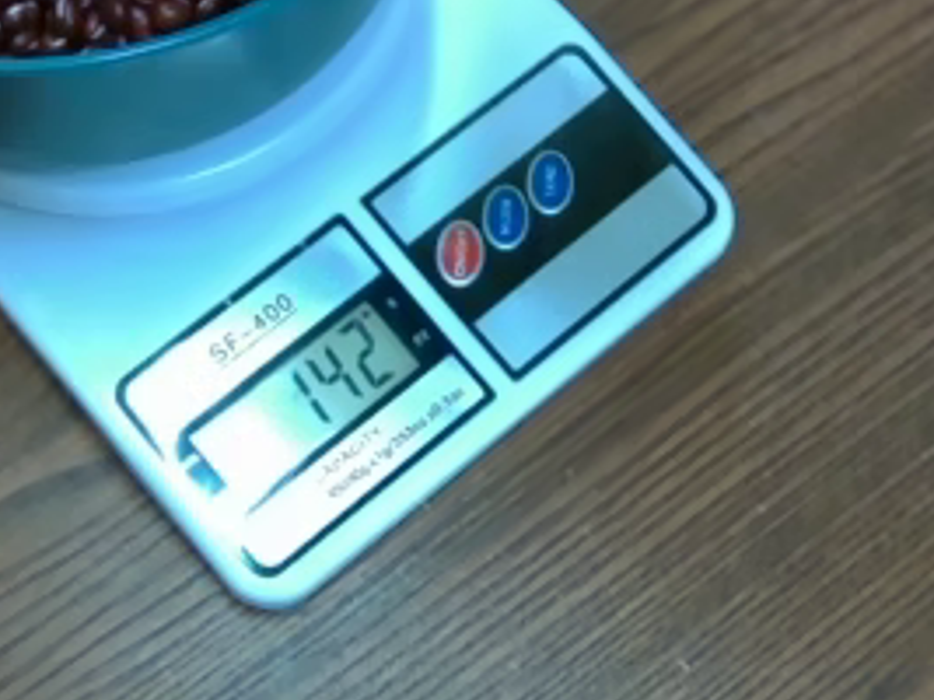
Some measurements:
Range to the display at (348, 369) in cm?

The image puts the display at (348, 369) at a depth of 25.9 centimetres.

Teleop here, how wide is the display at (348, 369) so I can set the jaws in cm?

The span of the display at (348, 369) from edge to edge is 2.0 centimetres.

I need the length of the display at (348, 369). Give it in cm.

Tip to tip, the display at (348, 369) measures about 5.1 centimetres.

